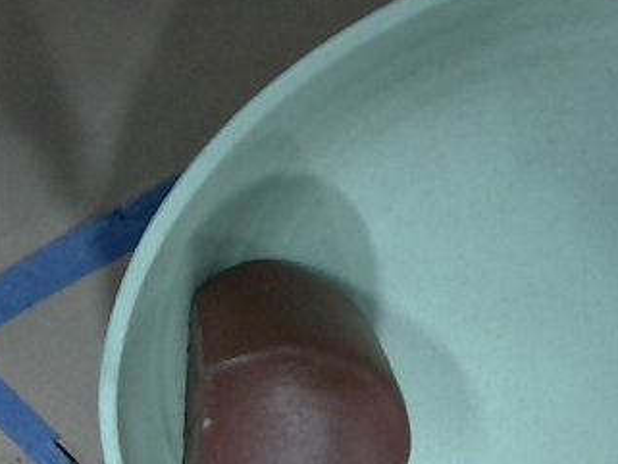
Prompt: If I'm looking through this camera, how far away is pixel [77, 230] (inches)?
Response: 7.4in

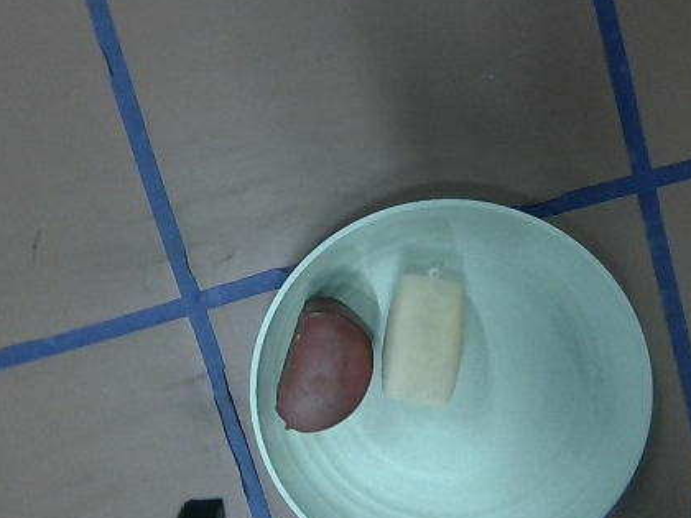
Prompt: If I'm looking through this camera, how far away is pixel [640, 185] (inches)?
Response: 14.9in

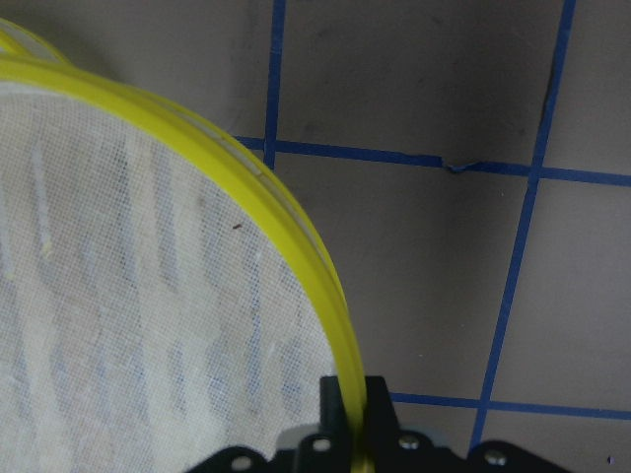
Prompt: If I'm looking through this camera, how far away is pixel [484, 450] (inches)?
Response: 4.2in

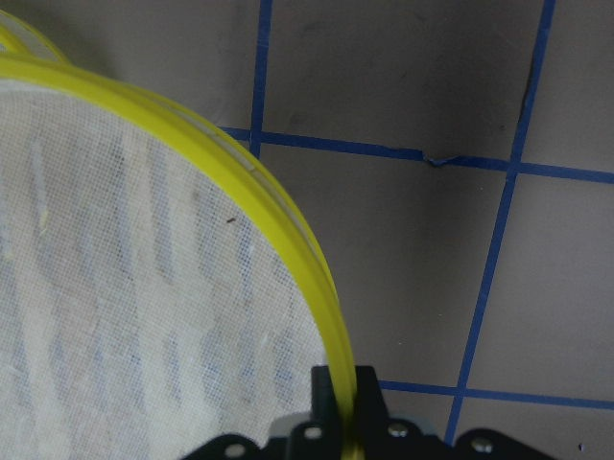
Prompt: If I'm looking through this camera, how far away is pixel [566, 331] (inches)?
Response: 17.7in

